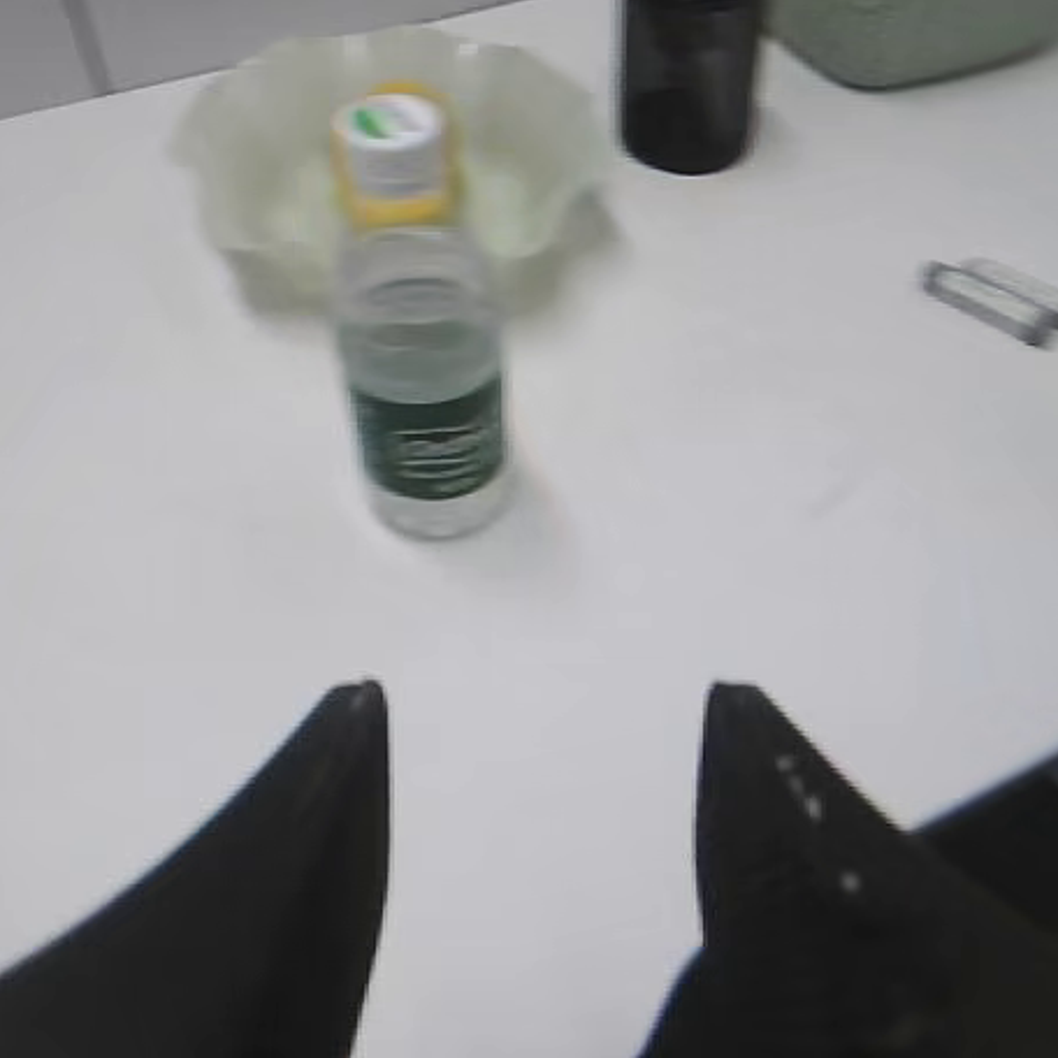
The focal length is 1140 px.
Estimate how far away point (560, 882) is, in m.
0.353
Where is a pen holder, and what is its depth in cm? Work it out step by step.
Position in the image: (694, 84)
Edges: (620, 60), (759, 60)
Span in pixels = 759 − 620 = 139 px
Actual span ≈ 7.2 cm
Distance from the camera = focal length × actual span ÷ span in pixels = 1140 × 7.2 ÷ 139 = 59.1 cm
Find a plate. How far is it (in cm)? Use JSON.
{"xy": [272, 154], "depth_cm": 59.3}
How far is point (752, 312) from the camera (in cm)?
54.2
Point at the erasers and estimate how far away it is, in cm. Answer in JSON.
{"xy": [1008, 298], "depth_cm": 54.5}
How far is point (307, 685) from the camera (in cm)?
39.9
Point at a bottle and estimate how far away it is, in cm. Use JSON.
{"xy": [428, 363], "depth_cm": 37.9}
